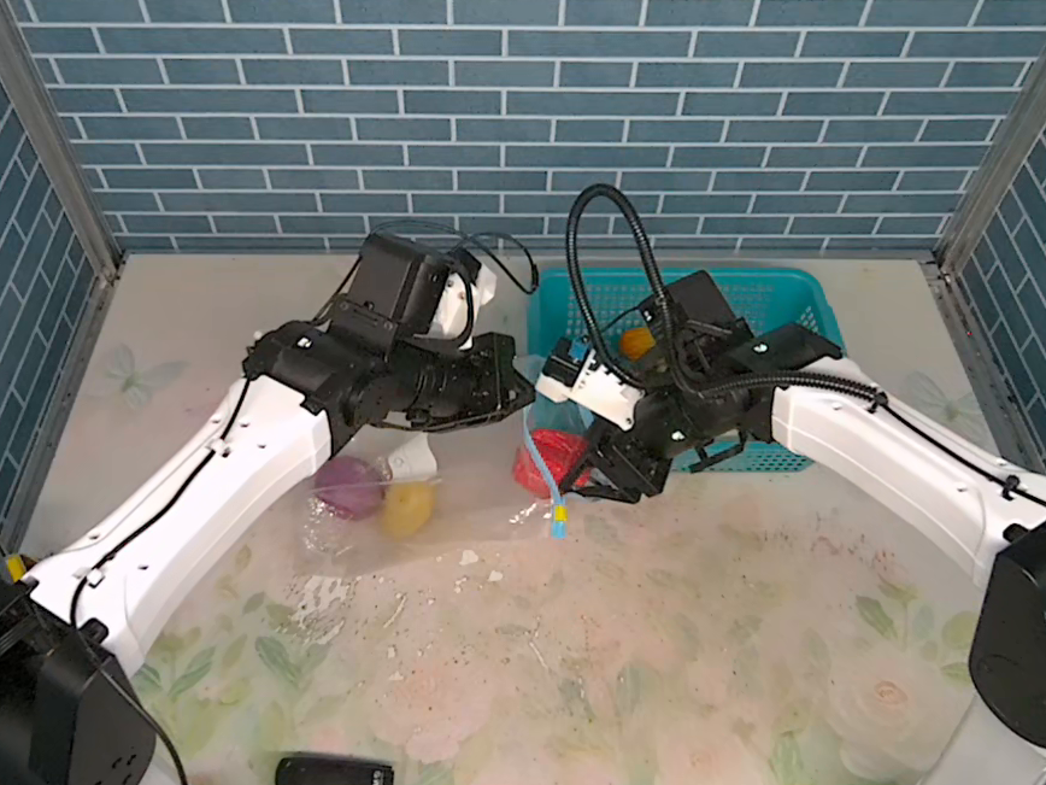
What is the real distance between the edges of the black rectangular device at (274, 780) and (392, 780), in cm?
10.3
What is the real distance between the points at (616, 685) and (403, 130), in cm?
68.7
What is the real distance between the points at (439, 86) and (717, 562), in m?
0.632
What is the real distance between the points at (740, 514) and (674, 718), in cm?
24.2
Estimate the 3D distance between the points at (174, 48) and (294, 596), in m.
0.631
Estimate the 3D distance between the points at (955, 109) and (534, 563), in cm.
75.2
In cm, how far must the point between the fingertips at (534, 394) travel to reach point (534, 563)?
25.1
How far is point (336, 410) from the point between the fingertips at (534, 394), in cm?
27.0
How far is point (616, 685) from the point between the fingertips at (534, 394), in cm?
31.0
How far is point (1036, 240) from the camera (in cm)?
109.2
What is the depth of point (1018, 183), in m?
1.133
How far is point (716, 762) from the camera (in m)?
0.825
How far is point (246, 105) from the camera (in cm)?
108.6
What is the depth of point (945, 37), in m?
1.020
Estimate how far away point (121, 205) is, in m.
1.208
